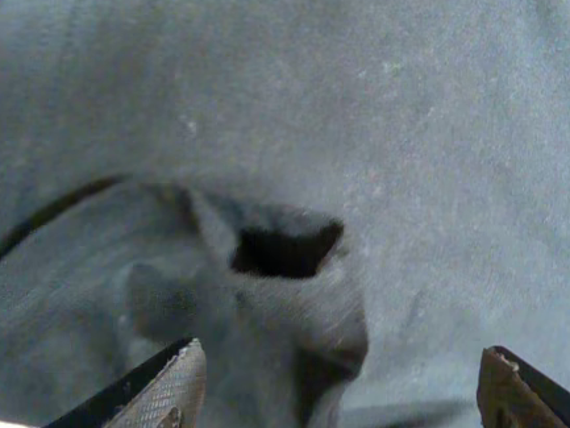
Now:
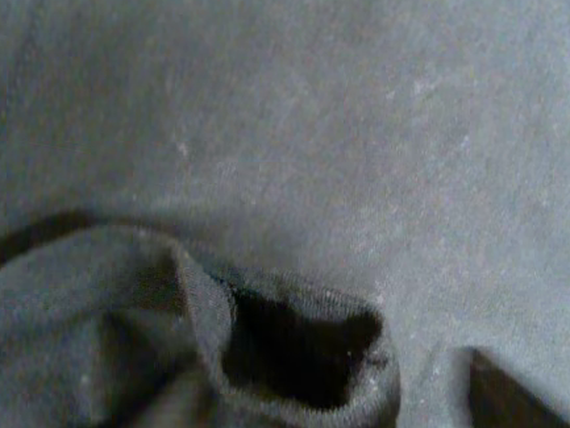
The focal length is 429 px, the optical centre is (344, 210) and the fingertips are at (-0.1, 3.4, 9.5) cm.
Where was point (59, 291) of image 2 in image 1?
[101, 240]
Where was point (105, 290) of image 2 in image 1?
[136, 240]
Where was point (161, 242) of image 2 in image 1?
[178, 187]
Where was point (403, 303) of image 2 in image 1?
[387, 256]
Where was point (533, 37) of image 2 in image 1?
[486, 20]
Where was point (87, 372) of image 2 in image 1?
[124, 312]
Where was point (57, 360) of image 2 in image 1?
[101, 300]
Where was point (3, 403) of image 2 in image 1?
[62, 334]
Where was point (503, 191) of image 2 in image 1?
[469, 154]
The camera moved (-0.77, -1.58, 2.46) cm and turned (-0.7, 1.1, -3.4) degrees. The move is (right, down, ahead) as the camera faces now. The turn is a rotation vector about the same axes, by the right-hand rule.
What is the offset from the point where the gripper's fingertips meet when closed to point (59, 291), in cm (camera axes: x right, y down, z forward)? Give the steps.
Match in image 1: (101, 240)
Lens distortion: small
Without the rotation = (101, 240) rotated by (0.7, -1.1, 3.4) degrees = (89, 220)
Parallax in y = 220 - 291 = -71 px
Pixels from centre = 220 - 210 = 10 px
Depth = (focal length * move down - pixels from centre * move ahead) / parallax = (429 * (-1.58) - 10 * 2.46) / (-71) = (-677.82 - 24.6) / (-71) = -702.42 / (-71) = 9.9 cm
Right of the camera = (x - centre x) * depth / focal length = (59 - 344) * 9.9 / 429 = -6.6 cm
Down from the camera = (y - centre y) * depth / focal length = (291 - 210) * 9.9 / 429 = 1.9 cm
From the fingertips = (right, down, depth) - fingertips = (-6.6, 1.9, 9.9) - (-0.1, 3.4, 9.5) = (-6.5, -1.5, 0.4) cm
Between the fingers? no
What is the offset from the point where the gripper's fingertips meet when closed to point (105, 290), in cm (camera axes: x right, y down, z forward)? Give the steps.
Match in image 1: (136, 240)
Lens distortion: small
Without the rotation = (136, 240) rotated by (0.7, -1.1, 3.4) degrees = (125, 222)
Parallax in y = 222 - 290 = -68 px
Pixels from centre = 222 - 210 = 12 px
Depth = (focal length * move down - pixels from centre * move ahead) / parallax = (429 * (-1.58) - 12 * 2.46) / (-68) = (-677.82 - 29.52) / (-68) = -707.34 / (-68) = 10.4 cm
Right of the camera = (x - centre x) * depth / focal length = (105 - 344) * 10.4 / 429 = -5.8 cm
Down from the camera = (y - centre y) * depth / focal length = (290 - 210) * 10.4 / 429 = 1.9 cm
From the fingertips = (right, down, depth) - fingertips = (-5.8, 1.9, 10.4) - (-0.1, 3.4, 9.5) = (-5.7, -1.5, 0.9) cm
Between the fingers? no
